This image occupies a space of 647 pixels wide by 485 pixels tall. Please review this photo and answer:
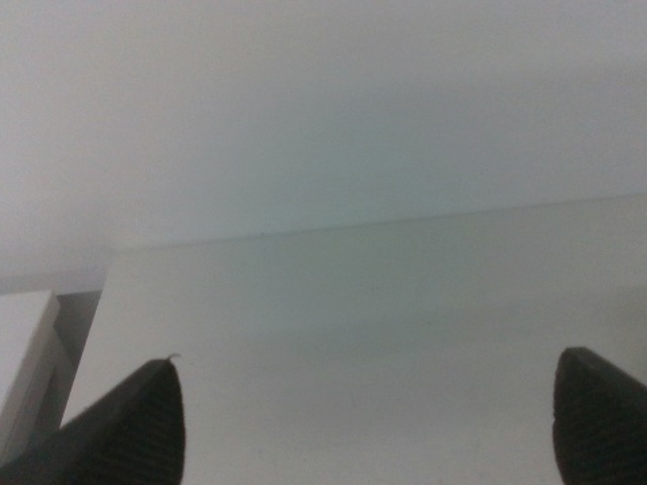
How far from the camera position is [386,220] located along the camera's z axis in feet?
2.373

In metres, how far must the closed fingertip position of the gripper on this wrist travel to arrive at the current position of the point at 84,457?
0.054

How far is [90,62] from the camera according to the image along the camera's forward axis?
59.4cm

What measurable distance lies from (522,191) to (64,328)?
54.4 centimetres

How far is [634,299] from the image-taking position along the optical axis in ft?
1.914

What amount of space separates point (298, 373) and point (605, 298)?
30.6 centimetres

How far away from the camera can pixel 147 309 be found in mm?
638

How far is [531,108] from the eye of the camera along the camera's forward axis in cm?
65.3

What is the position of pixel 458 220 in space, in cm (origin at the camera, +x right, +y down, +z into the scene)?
(15.9, -2.6, 71.0)

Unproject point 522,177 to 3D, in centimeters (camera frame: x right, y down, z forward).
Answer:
(23.1, -7.6, 70.1)

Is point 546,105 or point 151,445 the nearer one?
point 151,445

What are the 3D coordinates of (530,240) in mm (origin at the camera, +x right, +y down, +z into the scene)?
(229, -2, 670)

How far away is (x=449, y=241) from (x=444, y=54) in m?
0.201

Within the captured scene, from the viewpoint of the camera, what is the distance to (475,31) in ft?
1.972

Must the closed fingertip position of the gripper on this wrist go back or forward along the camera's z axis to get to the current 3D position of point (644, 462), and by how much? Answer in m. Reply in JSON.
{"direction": "back", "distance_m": 0.034}

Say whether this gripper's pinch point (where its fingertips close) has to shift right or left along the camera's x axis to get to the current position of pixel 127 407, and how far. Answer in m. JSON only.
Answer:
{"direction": "left", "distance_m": 0.039}

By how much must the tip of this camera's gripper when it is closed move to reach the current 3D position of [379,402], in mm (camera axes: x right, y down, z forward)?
(39, 104, 395)

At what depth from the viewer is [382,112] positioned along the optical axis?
642 millimetres

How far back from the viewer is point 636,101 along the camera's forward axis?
26.02 inches

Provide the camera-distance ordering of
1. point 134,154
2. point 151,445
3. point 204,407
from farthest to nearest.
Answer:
point 134,154, point 204,407, point 151,445

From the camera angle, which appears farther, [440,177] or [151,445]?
[440,177]

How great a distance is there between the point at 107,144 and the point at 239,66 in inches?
6.44

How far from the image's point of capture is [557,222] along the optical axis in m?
0.690

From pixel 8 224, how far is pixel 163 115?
0.740ft

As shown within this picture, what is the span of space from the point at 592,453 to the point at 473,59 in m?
0.574

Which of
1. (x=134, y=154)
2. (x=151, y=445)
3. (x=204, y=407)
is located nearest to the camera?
(x=151, y=445)

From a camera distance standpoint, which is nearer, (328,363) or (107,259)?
(328,363)
